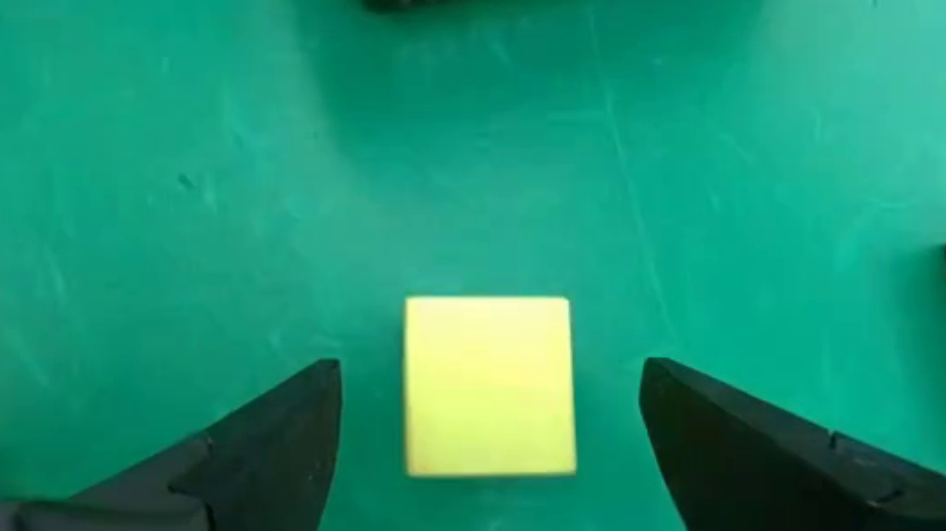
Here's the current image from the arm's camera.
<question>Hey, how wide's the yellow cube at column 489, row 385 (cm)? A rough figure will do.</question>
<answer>Best guess: 3cm.</answer>
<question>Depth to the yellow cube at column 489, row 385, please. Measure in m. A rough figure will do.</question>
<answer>Somewhere near 0.11m.</answer>
